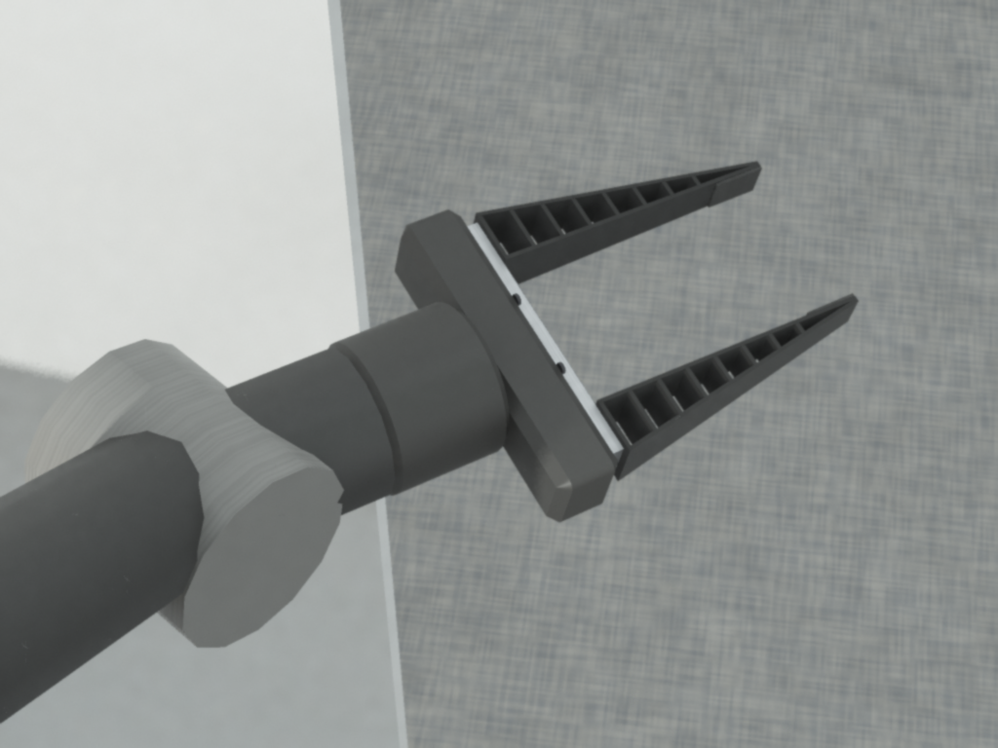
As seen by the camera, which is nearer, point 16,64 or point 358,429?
point 358,429

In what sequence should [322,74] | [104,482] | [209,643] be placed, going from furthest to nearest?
[322,74], [209,643], [104,482]

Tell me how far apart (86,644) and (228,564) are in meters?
0.09

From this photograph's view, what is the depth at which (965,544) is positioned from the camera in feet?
6.20

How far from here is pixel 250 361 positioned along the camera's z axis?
3.398 ft

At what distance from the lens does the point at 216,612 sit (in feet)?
2.49

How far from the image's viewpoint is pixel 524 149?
7.162 feet

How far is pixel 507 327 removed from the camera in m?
0.82

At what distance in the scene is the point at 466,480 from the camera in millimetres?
1937

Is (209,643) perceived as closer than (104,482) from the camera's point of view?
No

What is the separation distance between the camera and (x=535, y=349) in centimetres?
81.9

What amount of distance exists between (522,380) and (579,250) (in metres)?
0.08

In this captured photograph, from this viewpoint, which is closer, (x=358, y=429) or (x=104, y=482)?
(x=104, y=482)

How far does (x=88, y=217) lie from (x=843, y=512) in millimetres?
1080

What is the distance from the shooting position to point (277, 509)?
0.75m

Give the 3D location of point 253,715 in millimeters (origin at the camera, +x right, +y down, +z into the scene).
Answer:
(-149, 208, 1321)

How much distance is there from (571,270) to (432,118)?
0.807 feet

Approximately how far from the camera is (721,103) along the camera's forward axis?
221.9cm

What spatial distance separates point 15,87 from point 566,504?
0.987 ft

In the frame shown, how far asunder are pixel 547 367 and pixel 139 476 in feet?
0.56

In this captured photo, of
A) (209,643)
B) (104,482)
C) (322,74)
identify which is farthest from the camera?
(322,74)

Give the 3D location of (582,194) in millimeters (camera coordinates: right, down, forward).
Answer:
(33, -72, 867)

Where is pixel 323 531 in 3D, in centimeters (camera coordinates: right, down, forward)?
(-6.4, 5.7, 78.8)
